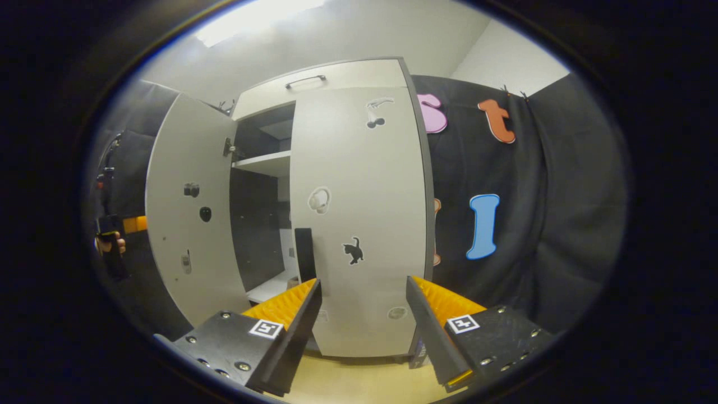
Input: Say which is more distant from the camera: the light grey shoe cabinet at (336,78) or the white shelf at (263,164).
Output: The more distant is the white shelf.
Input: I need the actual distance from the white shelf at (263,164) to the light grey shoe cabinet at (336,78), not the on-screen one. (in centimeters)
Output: Estimated: 33.6 cm.
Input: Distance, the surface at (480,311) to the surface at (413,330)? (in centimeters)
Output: Best guess: 39.0 cm.
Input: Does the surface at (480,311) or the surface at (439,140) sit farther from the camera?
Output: The surface at (439,140) is the more distant one.
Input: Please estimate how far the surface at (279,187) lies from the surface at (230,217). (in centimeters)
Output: Best guess: 29.5 cm.
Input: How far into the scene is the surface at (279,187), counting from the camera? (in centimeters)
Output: 69.1 cm, roughly.
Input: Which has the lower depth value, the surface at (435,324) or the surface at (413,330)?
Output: Going with the surface at (435,324).
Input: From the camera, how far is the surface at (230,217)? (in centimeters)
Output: Depth: 42.8 cm.
